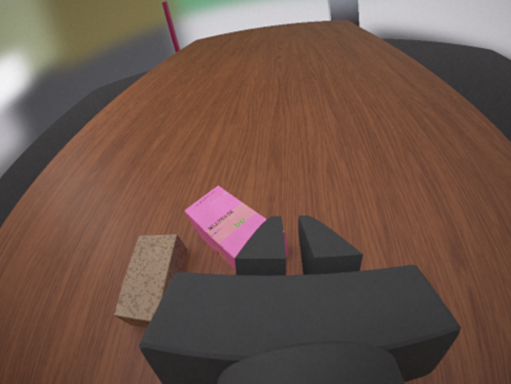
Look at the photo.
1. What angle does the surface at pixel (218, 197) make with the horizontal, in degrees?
~0 deg
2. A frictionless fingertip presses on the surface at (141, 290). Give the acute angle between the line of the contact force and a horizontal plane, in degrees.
~90 deg
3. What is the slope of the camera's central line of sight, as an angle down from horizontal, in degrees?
~43 deg
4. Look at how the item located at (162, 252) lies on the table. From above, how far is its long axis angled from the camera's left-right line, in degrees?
~88 deg
